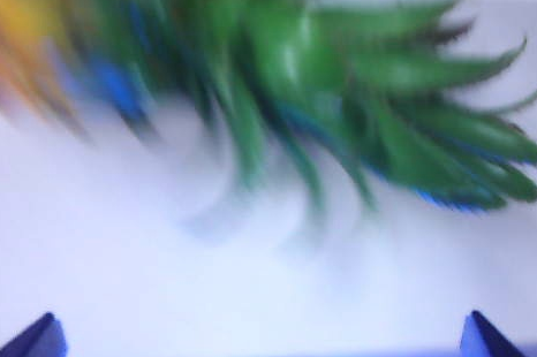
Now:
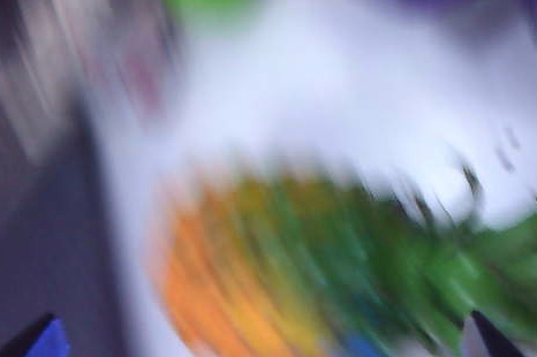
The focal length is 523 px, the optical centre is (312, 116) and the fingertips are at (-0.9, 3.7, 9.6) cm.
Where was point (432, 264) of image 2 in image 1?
[258, 10]
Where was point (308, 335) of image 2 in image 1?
[25, 16]
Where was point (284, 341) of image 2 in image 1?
out of view
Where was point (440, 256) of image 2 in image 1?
[273, 6]
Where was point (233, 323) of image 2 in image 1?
out of view
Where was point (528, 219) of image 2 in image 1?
[404, 13]
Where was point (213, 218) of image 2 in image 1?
out of view
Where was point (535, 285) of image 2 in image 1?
[375, 90]
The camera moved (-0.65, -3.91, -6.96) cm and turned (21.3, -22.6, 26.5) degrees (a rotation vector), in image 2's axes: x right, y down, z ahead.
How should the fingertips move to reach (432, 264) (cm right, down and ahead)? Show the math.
In image 1: (258, 10)
Lens distortion: small
Corrected for the turn = (258, 10) rotated by (-21.3, 22.6, -26.5) degrees = (466, 189)
Shift in y = 189 − 264 = -75 px
Pixels from centre = 189 − 116 = 73 px
Depth = (focal length × move down − pixels from centre × move ahead) ÷ shift = (523 × (-3.91) − 73 × (-6.96)) ÷ (-75) = (-2044.93 − (-508.08)) ÷ (-75) = -1536.85 ÷ (-75) = 20.5 cm
Right of the camera = (x − centre x) × depth ÷ focal length = (432 − 312) × 20.5 ÷ 523 = 4.7 cm
Down from the camera = (y − centre y) × depth ÷ focal length = (264 − 116) × 20.5 ÷ 523 = 5.8 cm
From the fingertips = (right, down, depth) − fingertips = (4.7, 5.8, 20.5) − (-0.9, 3.7, 9.6) = (5.6, 2.1, 10.9) cm
Between the fingers? no
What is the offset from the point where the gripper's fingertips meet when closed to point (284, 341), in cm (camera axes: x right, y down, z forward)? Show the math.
In image 1: out of view, so can't triangulate
Depth ≈ 20.9 cm
Right of the camera = (x − centre x) × depth ÷ focal length = (284 − 312) × 20.9 ÷ 523 = -1.1 cm
Down from the camera = (y − centre y) × depth ÷ focal length = (341 − 116) × 20.9 ÷ 523 = 9.0 cm
From the fingertips = (right, down, depth) − fingertips = (-1.1, 9.0, 20.9) − (-0.9, 3.7, 9.6) = (-0.2, 5.3, 11.3) cm
Between the fingers? no
